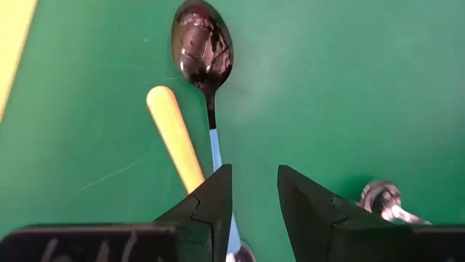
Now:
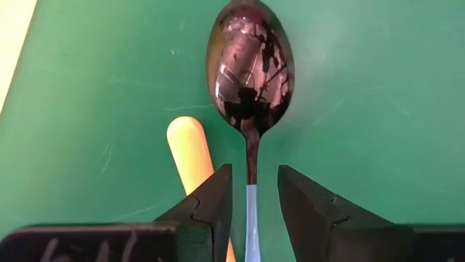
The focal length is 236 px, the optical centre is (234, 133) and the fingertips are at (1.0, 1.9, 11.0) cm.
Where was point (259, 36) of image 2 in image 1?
[207, 27]
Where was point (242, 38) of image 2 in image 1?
[195, 28]
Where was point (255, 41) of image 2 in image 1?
[205, 30]
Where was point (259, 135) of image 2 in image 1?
[213, 92]
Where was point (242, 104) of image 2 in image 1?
[200, 73]
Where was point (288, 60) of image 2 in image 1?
[229, 44]
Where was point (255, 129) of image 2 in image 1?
[210, 88]
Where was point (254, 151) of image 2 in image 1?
[211, 103]
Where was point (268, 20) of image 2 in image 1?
[212, 15]
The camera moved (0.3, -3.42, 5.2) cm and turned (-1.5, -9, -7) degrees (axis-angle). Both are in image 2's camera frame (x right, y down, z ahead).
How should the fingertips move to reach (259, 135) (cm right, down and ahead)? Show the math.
Match in image 1: (213, 92)
Lens distortion: small
Without the rotation = (213, 92) rotated by (1.5, 9, 7) degrees = (256, 86)
Parallax in y = 86 - 135 = -49 px
Pixels from centre = 86 - 133 = -47 px
Depth = (focal length * move down - pixels from centre * move ahead) / parallax = (236 * (-3.42) - (-47) * 5.2) / (-49) = (-807.12 - (-244.4)) / (-49) = -562.72 / (-49) = 11.5 cm
Right of the camera = (x - centre x) * depth / focal length = (259 - 234) * 11.5 / 236 = 1.2 cm
Down from the camera = (y - centre y) * depth / focal length = (135 - 133) * 11.5 / 236 = 0.1 cm
From the fingertips = (right, down, depth) - fingertips = (1.2, 0.1, 11.5) - (1.0, 1.9, 11.0) = (0.2, -1.8, 0.5) cm
Between the fingers? maybe
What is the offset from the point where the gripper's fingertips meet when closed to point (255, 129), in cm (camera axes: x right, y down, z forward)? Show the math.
Match in image 1: (210, 88)
Lens distortion: small
Without the rotation = (210, 88) rotated by (1.5, 9, 7) degrees = (253, 81)
Parallax in y = 81 - 129 = -48 px
Pixels from centre = 81 - 133 = -52 px
Depth = (focal length * move down - pixels from centre * move ahead) / parallax = (236 * (-3.42) - (-52) * 5.2) / (-48) = (-807.12 - (-270.4)) / (-48) = -536.72 / (-48) = 11.2 cm
Right of the camera = (x - centre x) * depth / focal length = (255 - 234) * 11.2 / 236 = 1.0 cm
Down from the camera = (y - centre y) * depth / focal length = (129 - 133) * 11.2 / 236 = -0.2 cm
From the fingertips = (right, down, depth) - fingertips = (1.0, -0.2, 11.2) - (1.0, 1.9, 11.0) = (0.0, -2.1, 0.2) cm
Between the fingers? no
